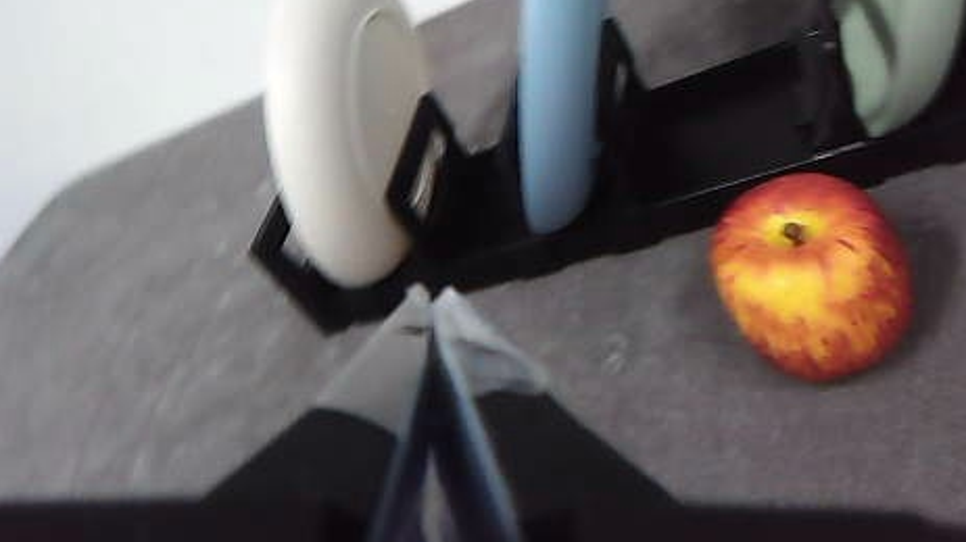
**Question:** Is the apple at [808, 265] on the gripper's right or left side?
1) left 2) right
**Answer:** 2) right

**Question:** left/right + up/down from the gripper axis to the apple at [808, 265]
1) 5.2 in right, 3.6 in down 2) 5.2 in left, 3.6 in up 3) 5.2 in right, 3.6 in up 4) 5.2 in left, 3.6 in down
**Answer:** 1) 5.2 in right, 3.6 in down

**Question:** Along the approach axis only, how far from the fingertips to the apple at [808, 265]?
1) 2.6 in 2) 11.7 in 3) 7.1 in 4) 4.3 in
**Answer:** 3) 7.1 in

